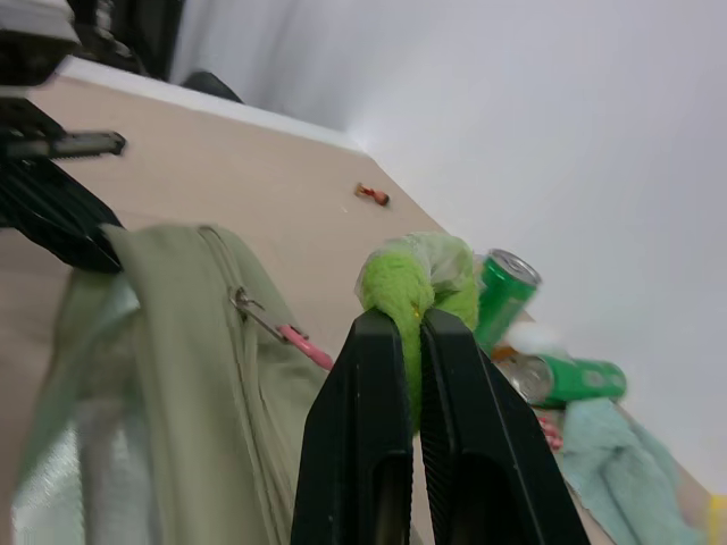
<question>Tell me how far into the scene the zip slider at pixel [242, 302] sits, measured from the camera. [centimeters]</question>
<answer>Approximately 20.7 cm</answer>
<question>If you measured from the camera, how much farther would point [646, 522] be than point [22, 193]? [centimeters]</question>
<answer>Approximately 19.8 cm</answer>
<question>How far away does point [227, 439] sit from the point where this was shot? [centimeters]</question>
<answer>Approximately 16.2 cm</answer>
